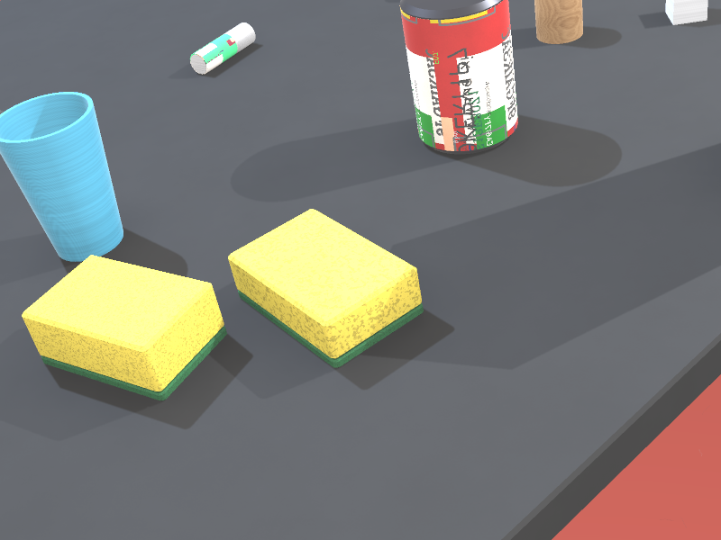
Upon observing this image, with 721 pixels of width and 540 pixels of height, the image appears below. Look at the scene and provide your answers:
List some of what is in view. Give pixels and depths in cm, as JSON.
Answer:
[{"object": "sponge", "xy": [126, 326], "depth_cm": 54.9}, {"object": "battery", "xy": [223, 48], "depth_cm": 91.2}]

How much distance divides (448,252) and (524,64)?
265 millimetres

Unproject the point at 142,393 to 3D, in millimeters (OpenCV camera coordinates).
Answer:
(-122, 70, 558)

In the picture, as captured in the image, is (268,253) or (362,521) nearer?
(362,521)

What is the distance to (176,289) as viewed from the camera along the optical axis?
57.0cm

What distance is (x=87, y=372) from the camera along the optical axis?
57.6 cm

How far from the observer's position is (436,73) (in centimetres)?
68.0

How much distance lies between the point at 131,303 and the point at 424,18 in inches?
10.68

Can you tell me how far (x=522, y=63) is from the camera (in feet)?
2.693

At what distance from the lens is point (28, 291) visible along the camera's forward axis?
0.666m

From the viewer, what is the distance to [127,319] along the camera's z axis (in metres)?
0.554

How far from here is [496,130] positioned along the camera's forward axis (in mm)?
706

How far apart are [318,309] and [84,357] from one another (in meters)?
0.140

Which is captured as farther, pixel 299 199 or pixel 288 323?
pixel 299 199

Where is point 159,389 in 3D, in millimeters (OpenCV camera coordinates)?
(-111, 66, 548)

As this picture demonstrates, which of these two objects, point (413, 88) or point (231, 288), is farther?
point (413, 88)

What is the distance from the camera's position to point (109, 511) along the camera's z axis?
1.617 feet

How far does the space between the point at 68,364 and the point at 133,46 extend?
501 mm
